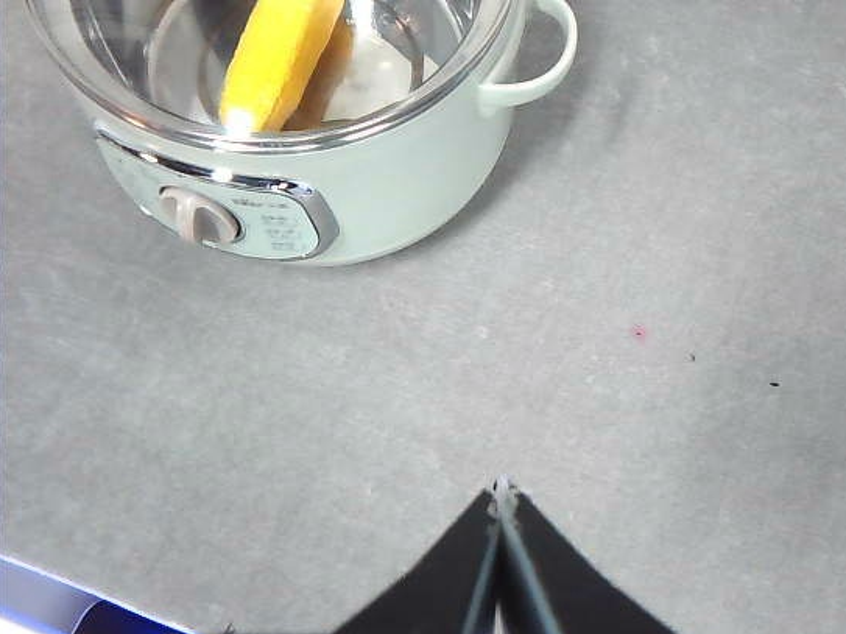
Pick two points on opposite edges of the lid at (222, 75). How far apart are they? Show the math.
Real span: about 18.1 cm
Opposite edges: (67, 75), (465, 75)
Span in the image = 465 - 67 = 398 px
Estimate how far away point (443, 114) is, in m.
0.342
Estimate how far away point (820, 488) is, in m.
0.425
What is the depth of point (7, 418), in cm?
40.5
